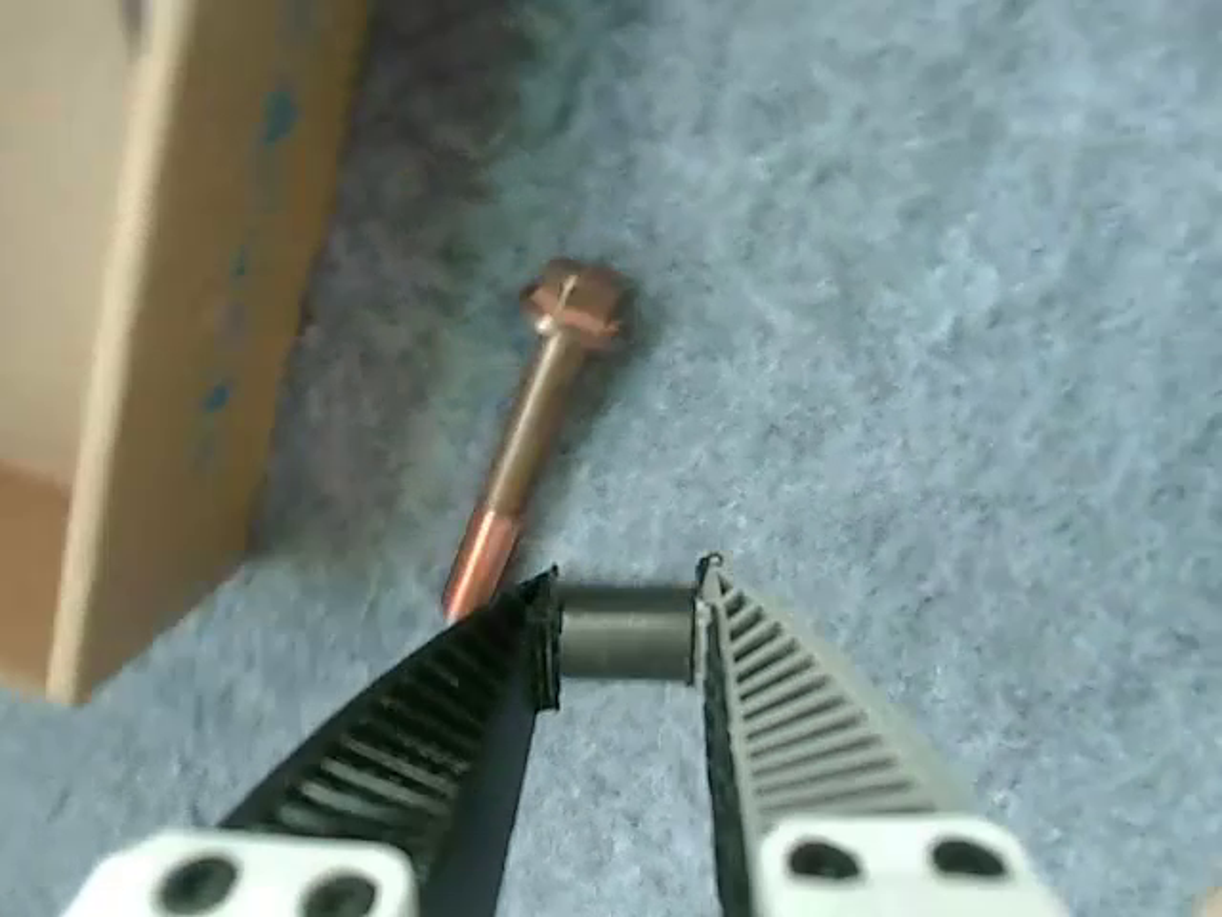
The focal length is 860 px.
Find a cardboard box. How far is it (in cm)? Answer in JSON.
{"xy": [174, 287], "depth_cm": 12.0}
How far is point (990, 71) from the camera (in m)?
0.134
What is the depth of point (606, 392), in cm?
15.9
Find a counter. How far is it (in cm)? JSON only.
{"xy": [955, 287], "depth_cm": 14.5}
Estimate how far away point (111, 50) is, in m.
0.153
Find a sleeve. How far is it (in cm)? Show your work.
Location: (625, 640)
Endpoints: (560, 633), (694, 633)
Apparent size = 694 - 560 = 134 px
Physical size ≈ 1.9 cm
Depth = focal length × physical size / apparent size = 860 × 1.9 / 134 = 12.2 cm
